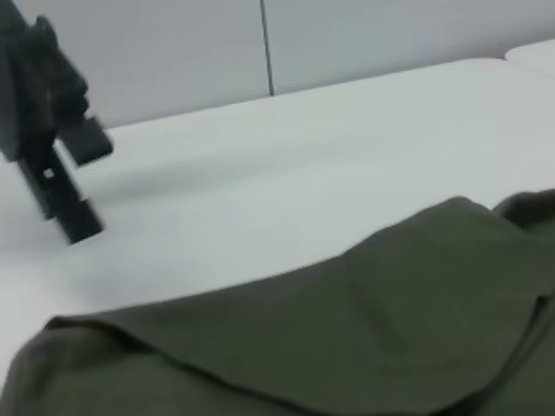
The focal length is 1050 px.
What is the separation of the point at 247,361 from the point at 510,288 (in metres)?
0.138

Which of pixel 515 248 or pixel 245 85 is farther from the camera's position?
pixel 245 85

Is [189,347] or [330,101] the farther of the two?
[330,101]

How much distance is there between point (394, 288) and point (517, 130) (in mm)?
269

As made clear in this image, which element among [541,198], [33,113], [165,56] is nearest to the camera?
[33,113]

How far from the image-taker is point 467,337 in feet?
1.601

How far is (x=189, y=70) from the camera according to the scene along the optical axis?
2.892ft

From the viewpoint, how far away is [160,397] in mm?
461

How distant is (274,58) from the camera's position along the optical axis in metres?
0.905

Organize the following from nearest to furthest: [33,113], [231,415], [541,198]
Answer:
[231,415] < [33,113] < [541,198]

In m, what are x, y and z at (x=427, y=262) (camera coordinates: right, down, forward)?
(0.078, 0.028, 0.557)

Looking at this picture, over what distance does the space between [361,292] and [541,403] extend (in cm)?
12.4

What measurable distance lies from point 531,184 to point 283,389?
27.4 cm

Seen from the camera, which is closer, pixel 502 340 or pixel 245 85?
pixel 502 340

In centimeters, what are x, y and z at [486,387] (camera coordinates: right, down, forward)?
(8.7, 7.4, 45.0)

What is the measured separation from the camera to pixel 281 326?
1.683 feet

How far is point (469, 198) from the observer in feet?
2.146

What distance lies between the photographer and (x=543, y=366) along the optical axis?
1.520 ft

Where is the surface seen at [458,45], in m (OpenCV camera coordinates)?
(0.166, -0.149, 0.966)

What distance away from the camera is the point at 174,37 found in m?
0.867

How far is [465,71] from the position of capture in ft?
3.034

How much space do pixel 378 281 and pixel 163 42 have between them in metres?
0.392

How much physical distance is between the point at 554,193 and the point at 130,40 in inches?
15.29
